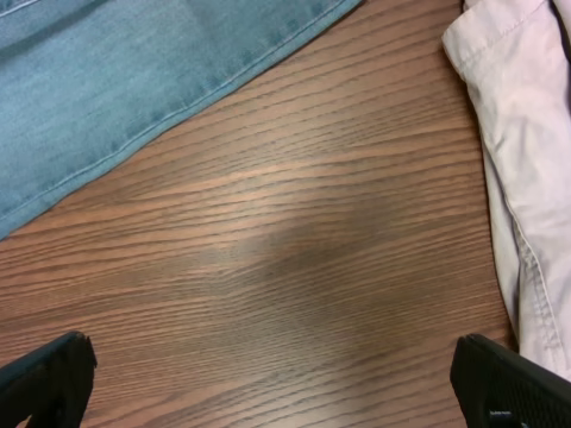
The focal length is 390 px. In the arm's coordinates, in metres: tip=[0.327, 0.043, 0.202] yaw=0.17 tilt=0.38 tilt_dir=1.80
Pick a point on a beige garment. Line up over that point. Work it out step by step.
Beige garment: pixel (565, 108)
Going straight down, the gripper lands at: (280, 244)
Error right in the picture ≈ 0.184 m
Error up in the picture ≈ 0.096 m
Picture right, in the arm's axes = (cos(yaw), sin(yaw)) = (cos(0.17), sin(0.17)) = (0.986, 0.169)
Picture up, in the arm's axes = (-sin(yaw), cos(yaw)) = (-0.169, 0.986)
Move = error right × picture right + error up × picture up = 0.184 × (0.986, 0.169) + 0.096 × (-0.169, 0.986) = (0.165, 0.126) m
Goal = tip + move = (0.327, 0.043) + (0.165, 0.126) = (0.492, 0.169) m
Distance to move = √(0.165² + 0.126²) = 0.208 m
Lined up before the move (within 0.02 m)? 0.208 ≥ 0.02, so no
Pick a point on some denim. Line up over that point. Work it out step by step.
Denim: pixel (44, 82)
Going straight down, the gripper lands at: (280, 244)
Error right in the picture ≈ -0.192 m
Error up in the picture ≈ 0.129 m
Picture right, in the arm's axes = (cos(yaw), sin(yaw)) = (cos(0.17), sin(0.17)) = (0.986, 0.169)
Picture up, in the arm's axes = (-sin(yaw), cos(yaw)) = (-0.169, 0.986)
Move = error right × picture right + error up × picture up = -0.192 × (0.986, 0.169) + 0.129 × (-0.169, 0.986) = (-0.211, 0.095) m
Goal = tip + move = (0.327, 0.043) + (-0.211, 0.095) = (0.116, 0.138) m
Distance to move = √((-0.211)² + 0.095²) = 0.231 m
Lined up before the move (within 0.02 m)? 0.231 ≥ 0.02, so no
